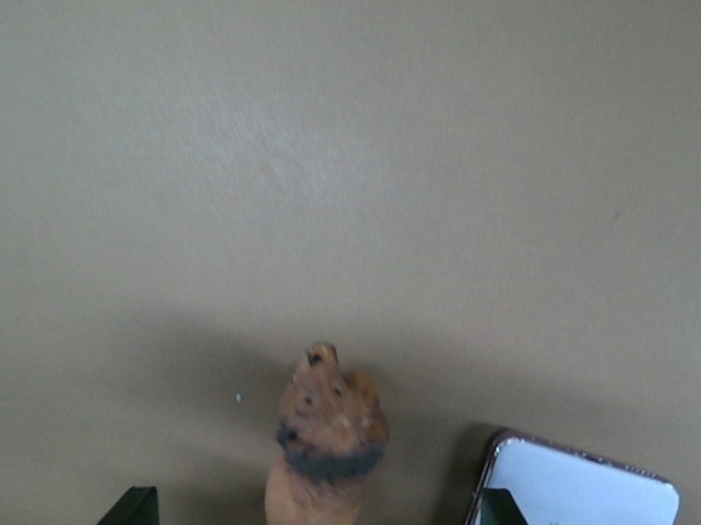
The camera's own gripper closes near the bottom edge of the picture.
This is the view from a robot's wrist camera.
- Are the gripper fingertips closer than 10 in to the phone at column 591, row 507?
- Yes.
